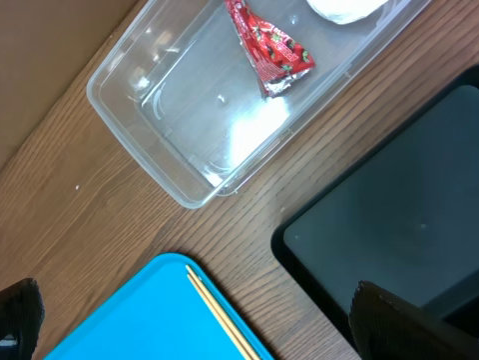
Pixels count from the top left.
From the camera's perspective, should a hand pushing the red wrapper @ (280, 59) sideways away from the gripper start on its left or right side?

left

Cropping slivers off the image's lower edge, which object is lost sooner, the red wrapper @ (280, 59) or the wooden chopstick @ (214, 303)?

the wooden chopstick

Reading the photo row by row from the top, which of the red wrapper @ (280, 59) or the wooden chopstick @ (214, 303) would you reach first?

the red wrapper

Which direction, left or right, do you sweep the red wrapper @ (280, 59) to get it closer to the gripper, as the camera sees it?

left

